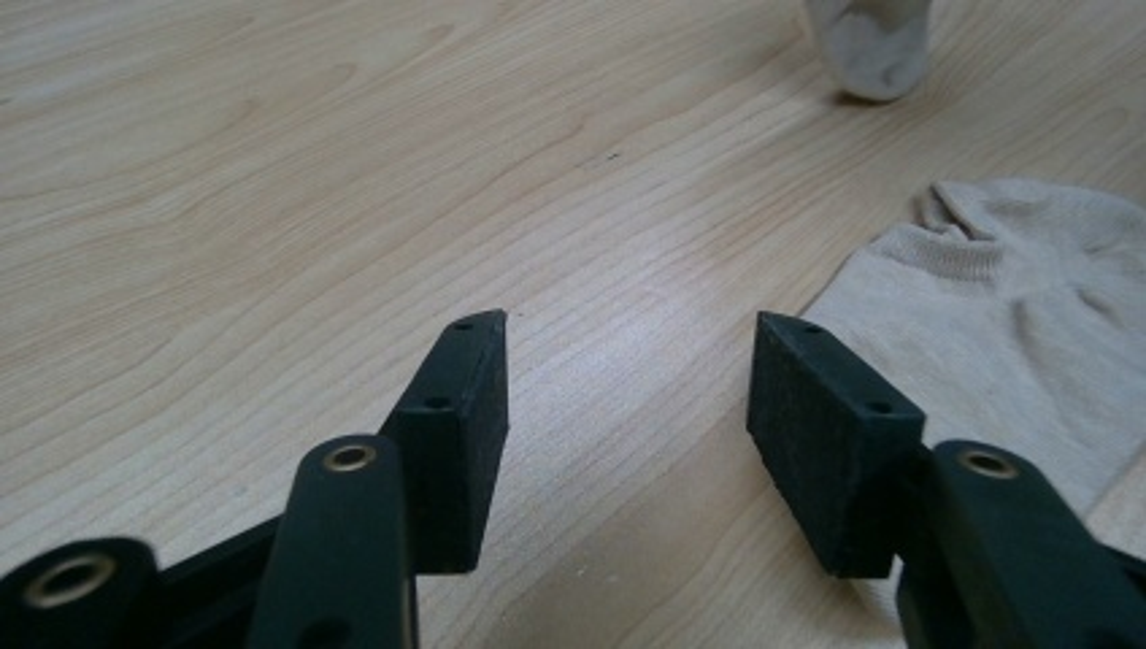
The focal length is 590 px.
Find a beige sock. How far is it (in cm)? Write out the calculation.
Position in the image: (868, 33)
Endpoints: (820, 50), (925, 50)
Span in pixels = 925 - 820 = 105 px
Physical span ≈ 4.3 cm
Depth = focal length * physical span / span in pixels = 590 * 4.3 / 105 = 24.2 cm
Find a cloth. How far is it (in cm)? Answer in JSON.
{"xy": [985, 304], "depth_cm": 18.3}
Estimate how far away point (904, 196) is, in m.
0.211
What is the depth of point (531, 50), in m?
0.259
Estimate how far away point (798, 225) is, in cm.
20.2
